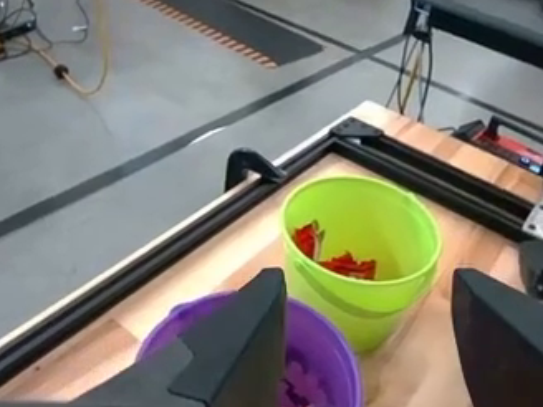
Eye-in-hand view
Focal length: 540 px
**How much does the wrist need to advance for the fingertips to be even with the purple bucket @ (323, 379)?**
About 23.1 cm along the axis.

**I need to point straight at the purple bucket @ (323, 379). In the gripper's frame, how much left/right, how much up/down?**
Shift 1.0 cm to the left and 20.8 cm down.

